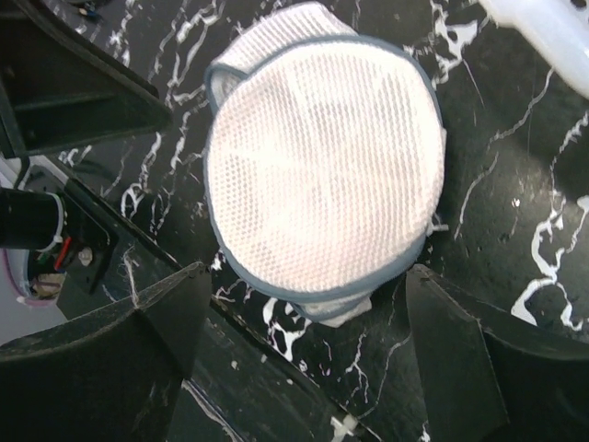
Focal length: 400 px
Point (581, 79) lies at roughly 11.1 cm from the camera.
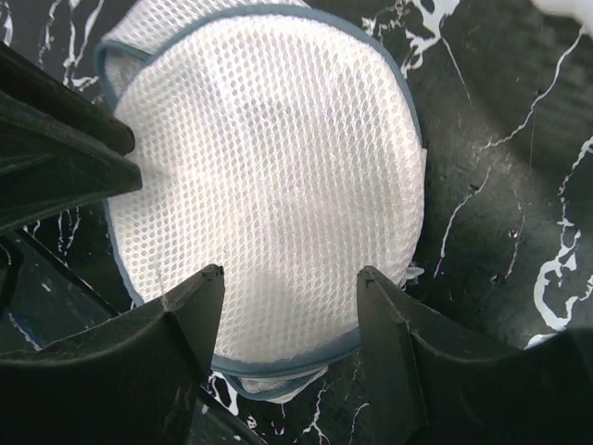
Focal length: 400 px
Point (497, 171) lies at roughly 16.9 cm from the camera.
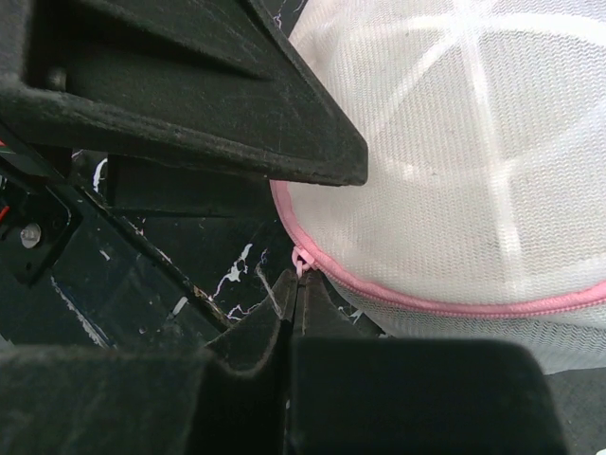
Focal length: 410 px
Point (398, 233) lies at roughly 12.3 cm from the camera.
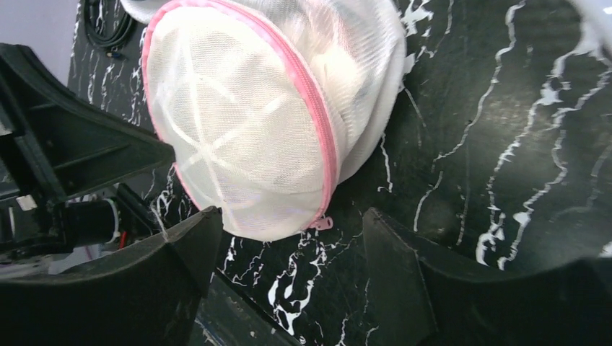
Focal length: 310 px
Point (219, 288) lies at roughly 33.8 cm from the camera.
